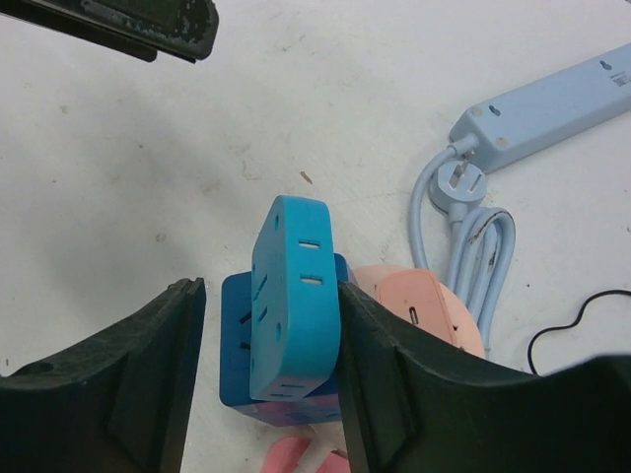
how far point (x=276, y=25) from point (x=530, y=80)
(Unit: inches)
roughly 9 inches
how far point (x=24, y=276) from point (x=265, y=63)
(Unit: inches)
roughly 9 inches
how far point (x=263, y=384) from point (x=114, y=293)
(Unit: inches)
roughly 7 inches
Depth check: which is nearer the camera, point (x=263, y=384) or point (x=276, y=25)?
point (x=263, y=384)
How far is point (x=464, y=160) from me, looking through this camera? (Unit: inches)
roughly 12 inches
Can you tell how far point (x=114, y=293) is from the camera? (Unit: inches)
roughly 10 inches
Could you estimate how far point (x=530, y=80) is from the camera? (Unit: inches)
roughly 15 inches
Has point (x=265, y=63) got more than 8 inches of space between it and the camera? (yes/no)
yes
